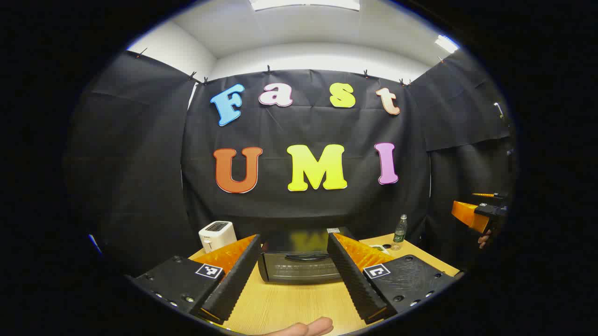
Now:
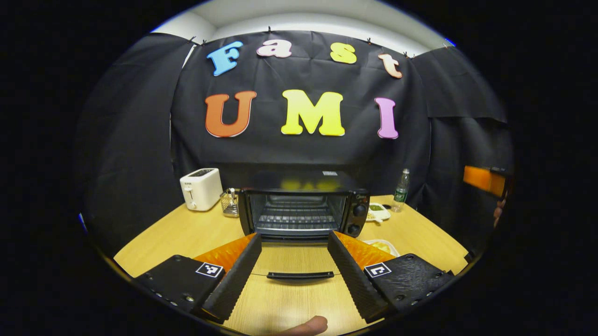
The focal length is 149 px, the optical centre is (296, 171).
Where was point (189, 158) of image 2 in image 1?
[203, 209]
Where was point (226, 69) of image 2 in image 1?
[230, 119]
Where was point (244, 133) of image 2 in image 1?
[253, 190]
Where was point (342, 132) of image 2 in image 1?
[344, 185]
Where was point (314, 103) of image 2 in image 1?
[317, 159]
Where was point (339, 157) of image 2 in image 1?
[343, 208]
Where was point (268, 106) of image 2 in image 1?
[274, 163]
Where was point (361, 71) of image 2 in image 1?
[360, 115]
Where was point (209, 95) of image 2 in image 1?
[216, 148]
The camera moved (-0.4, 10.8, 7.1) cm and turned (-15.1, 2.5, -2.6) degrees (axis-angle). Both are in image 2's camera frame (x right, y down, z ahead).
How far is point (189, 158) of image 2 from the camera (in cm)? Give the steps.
Same point in image 1: (203, 209)
Lens distortion: too large to triangulate
Estimated depth ≈ 67.9 cm
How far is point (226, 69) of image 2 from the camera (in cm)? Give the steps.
Same point in image 1: (230, 119)
Lens distortion: too large to triangulate
Estimated depth ≈ 60.1 cm
